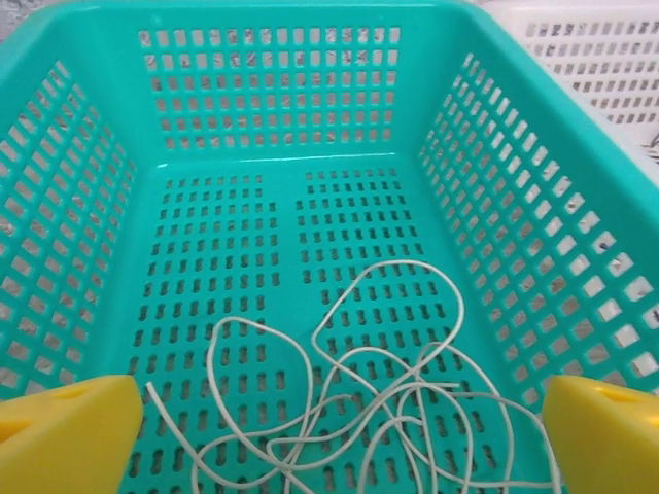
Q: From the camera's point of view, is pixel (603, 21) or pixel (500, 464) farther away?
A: pixel (603, 21)
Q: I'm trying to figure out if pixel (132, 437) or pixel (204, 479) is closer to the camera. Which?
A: pixel (132, 437)
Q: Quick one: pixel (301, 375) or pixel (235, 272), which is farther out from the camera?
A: pixel (235, 272)
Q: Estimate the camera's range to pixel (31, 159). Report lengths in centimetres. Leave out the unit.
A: 18
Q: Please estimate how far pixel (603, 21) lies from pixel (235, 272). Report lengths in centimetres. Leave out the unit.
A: 32
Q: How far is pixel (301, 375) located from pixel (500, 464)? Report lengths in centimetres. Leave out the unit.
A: 10
